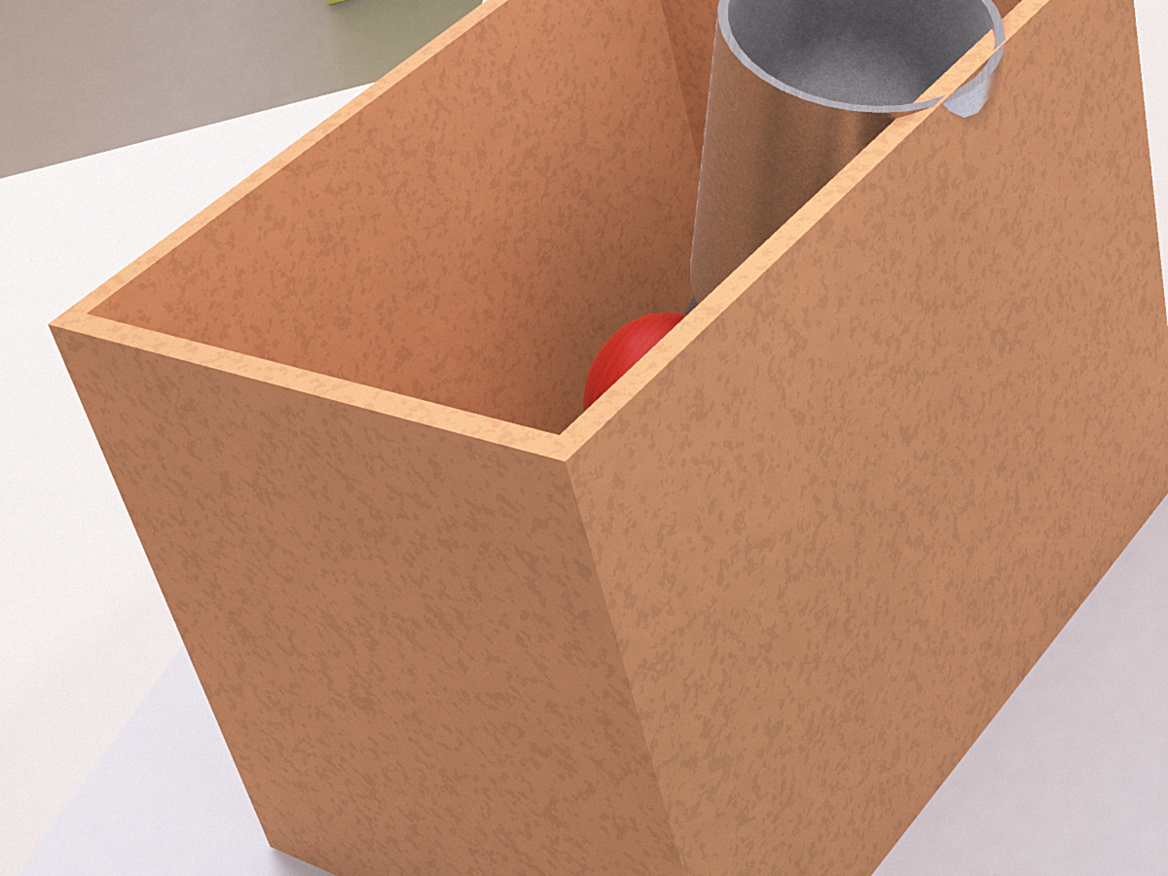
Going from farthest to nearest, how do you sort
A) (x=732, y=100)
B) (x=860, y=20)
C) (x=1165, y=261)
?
(x=1165, y=261)
(x=860, y=20)
(x=732, y=100)

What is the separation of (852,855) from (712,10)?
322mm

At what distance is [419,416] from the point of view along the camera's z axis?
1.970ft

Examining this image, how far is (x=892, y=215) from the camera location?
2.181 feet

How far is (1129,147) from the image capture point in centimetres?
77.4

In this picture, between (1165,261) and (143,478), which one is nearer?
(143,478)

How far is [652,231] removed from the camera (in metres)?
0.898

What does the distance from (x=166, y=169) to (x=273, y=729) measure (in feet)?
1.965

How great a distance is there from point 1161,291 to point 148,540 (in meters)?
0.361

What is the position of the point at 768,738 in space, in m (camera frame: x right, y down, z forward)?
(0.053, 0.087, 0.669)

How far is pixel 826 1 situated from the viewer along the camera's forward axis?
74.3 centimetres

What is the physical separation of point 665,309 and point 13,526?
31.6cm

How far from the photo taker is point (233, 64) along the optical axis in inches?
123.85

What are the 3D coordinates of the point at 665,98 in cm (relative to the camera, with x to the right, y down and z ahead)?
(3.1, -13.0, 88.8)

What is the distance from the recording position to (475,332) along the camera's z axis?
828mm

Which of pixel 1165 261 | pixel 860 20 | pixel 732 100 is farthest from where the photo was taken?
pixel 1165 261

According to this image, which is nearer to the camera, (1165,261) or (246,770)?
(246,770)

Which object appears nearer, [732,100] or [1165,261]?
[732,100]

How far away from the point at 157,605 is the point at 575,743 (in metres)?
0.350

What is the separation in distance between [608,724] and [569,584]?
0.050 metres

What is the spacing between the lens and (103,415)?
2.298 ft

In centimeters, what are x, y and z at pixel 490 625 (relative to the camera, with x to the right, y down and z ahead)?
(-2.6, 5.1, 63.5)

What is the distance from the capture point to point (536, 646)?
2.055 ft
